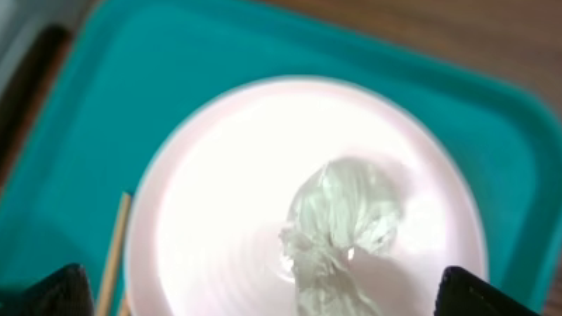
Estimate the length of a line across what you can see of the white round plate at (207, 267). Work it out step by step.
Actual size ~ 18.4 cm
Edge pixels: (129, 227), (481, 227)
Apparent size = 481 - 129 = 352 px
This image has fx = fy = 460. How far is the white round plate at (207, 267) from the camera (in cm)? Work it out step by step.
Depth = focal length * actual size / apparent size = 460 * 18.4 / 352 = 24.0 cm
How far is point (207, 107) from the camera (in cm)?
26.4
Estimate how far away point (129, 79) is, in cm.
30.5
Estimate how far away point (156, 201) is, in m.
0.265
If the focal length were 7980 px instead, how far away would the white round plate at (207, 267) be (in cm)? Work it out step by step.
Depth = focal length * actual size / apparent size = 7980 * 18.4 / 352 = 417.1 cm
